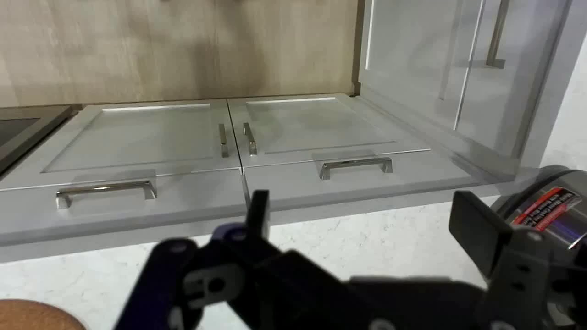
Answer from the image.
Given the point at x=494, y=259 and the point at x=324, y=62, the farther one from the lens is the point at x=324, y=62.
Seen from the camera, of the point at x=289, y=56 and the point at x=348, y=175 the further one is the point at x=289, y=56.
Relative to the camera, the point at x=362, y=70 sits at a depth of 4.1 ft.
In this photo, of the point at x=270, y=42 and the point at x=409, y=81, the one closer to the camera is the point at x=409, y=81.
